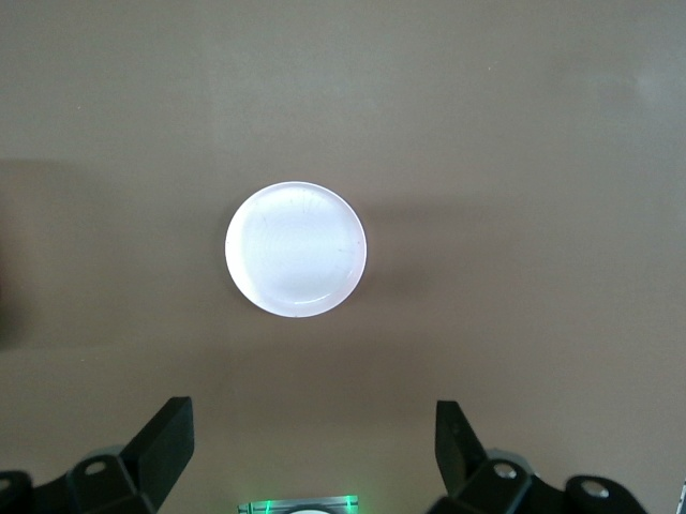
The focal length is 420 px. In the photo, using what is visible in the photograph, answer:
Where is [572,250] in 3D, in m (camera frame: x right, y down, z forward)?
(0.326, -0.013, 0.592)

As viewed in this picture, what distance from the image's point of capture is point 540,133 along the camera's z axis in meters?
0.545

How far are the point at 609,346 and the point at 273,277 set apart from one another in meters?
0.524

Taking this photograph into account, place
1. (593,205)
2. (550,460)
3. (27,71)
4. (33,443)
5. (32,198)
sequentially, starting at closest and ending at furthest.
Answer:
(27,71) → (32,198) → (593,205) → (33,443) → (550,460)

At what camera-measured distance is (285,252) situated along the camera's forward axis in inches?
22.22

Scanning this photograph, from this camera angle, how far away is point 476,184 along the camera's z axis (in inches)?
22.00

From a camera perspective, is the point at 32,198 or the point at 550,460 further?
the point at 550,460

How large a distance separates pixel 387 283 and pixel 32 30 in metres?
0.530

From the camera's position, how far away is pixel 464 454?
11.4 cm

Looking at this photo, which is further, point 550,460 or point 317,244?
point 550,460

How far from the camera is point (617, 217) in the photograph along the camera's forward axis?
1.913 ft

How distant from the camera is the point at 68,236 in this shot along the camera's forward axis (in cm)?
54.4

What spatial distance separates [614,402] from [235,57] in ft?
2.499

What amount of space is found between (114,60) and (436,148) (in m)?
0.410

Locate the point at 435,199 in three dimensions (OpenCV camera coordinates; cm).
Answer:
(12.1, -8.0, 56.1)

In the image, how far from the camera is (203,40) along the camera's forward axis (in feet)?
1.614

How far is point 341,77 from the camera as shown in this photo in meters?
0.512
